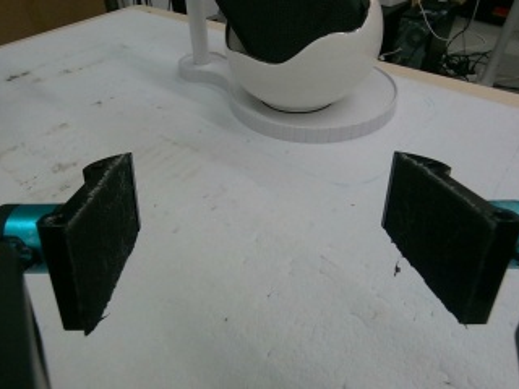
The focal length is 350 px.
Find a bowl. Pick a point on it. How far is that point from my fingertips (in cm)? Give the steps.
Where the fingertips would meet: at (261, 214), depth ~ 11.2 cm
Bowl: at (305, 83), depth ~ 27.8 cm
Forward = object depth - fingertip depth = 27.8 - 11.2 = 16.6 cm
Right of the fingertips ~ 4.8 cm
Down from the fingertips ~ -9.4 cm
Distance = sqrt(forward**2 + right**2 + down**2) = sqrt(16.6**2 + 4.8**2 + (-9.4)**2) = 19.7 cm
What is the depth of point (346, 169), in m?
0.277
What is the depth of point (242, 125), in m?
0.337
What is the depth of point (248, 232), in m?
0.235
